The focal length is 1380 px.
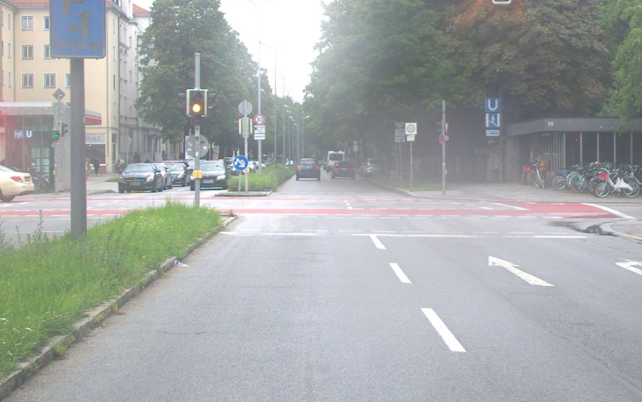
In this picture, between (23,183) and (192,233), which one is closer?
(192,233)

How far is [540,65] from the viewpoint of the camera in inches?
2748

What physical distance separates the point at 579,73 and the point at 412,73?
877 centimetres

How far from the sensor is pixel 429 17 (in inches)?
2978

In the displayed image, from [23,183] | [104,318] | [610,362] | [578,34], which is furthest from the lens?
[578,34]

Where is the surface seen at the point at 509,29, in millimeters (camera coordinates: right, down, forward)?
(9773, -8779, 71198)

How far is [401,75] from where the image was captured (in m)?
71.0

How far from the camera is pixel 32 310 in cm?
1035

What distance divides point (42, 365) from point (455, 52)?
65.1m

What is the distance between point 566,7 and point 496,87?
5.68 metres

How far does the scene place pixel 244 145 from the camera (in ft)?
176

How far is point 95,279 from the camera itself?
43.3 feet

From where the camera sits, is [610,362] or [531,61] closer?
[610,362]

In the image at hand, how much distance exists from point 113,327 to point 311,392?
348cm

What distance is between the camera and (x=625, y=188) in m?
51.7

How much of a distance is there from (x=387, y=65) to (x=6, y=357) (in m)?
62.9

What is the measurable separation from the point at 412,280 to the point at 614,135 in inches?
1730

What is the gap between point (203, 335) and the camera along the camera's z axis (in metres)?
11.7

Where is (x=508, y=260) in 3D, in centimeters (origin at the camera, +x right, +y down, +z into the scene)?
(285, 90, 2096)

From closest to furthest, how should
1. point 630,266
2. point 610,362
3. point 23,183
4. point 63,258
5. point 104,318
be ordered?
point 610,362 < point 104,318 < point 63,258 < point 630,266 < point 23,183

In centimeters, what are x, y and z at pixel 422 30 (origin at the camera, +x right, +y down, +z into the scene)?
(524, -876, 7117)

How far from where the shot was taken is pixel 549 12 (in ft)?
227
